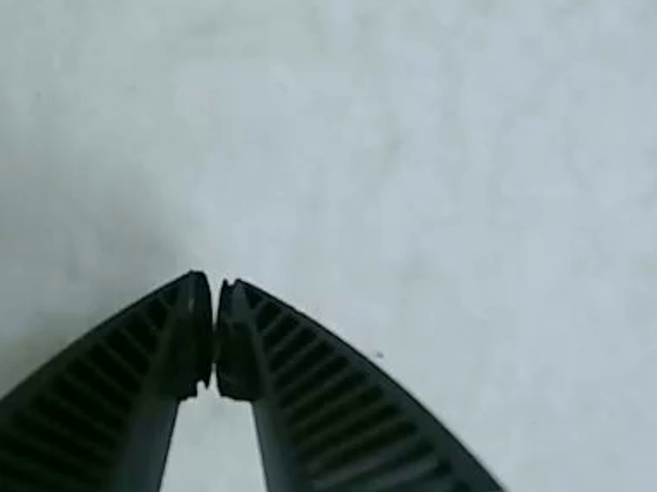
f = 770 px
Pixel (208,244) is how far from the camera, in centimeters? Roughly 15.3 centimeters.
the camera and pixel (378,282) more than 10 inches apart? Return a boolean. false
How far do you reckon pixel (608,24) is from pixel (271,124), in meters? Looks like 0.081 meters.
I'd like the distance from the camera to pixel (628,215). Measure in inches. 7.3 inches from the camera.
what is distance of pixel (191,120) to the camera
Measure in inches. Looks like 5.9 inches.
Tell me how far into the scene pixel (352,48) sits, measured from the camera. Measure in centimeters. I'd say 15.8 centimeters.
